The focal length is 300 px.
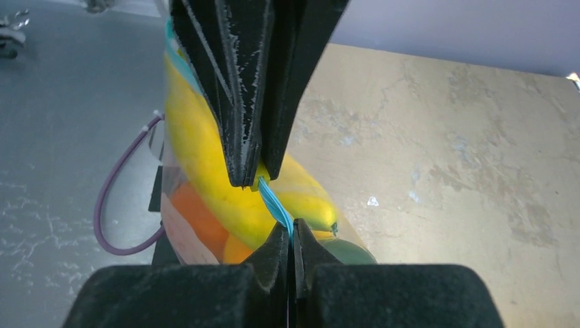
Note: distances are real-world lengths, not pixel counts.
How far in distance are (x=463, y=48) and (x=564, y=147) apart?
0.912 ft

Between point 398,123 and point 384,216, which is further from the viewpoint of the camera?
point 398,123

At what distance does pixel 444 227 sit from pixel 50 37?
693mm

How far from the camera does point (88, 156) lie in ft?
1.306

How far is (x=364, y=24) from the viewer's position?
589 mm

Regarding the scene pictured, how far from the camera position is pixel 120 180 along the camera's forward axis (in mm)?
390

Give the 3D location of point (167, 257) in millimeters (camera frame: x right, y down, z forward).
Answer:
(-152, 106, 351)

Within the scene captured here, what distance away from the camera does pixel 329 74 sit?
1.810ft

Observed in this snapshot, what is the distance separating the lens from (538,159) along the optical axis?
21.19 inches

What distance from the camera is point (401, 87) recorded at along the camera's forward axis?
567 millimetres

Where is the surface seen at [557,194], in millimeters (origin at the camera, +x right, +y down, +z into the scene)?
(454, 46, 507)

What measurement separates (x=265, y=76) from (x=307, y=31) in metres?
0.022

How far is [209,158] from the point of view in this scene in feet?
0.596

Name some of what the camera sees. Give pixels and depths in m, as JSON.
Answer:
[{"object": "yellow banana", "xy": [205, 157], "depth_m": 0.183}, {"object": "orange fruit", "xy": [195, 219], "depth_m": 0.199}]

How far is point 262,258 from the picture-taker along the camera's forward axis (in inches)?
3.36

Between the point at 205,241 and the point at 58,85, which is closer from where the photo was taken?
the point at 205,241

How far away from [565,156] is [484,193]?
220 mm

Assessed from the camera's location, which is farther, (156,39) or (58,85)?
(156,39)
